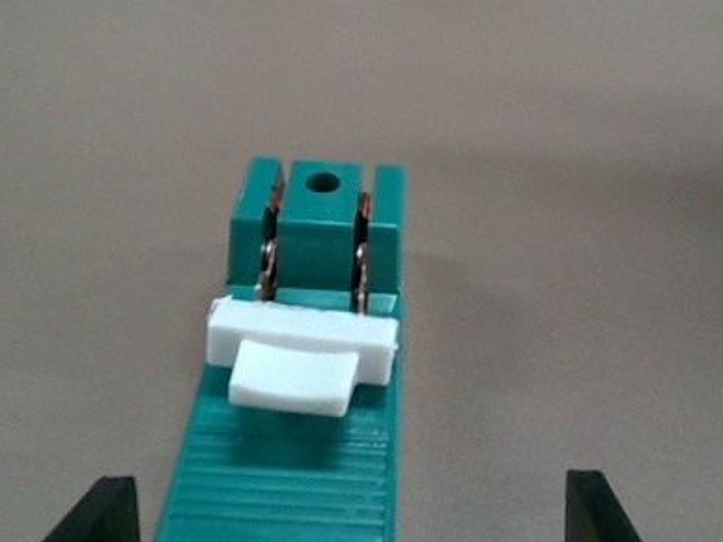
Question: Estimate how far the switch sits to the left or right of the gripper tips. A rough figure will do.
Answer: 1 centimeter left

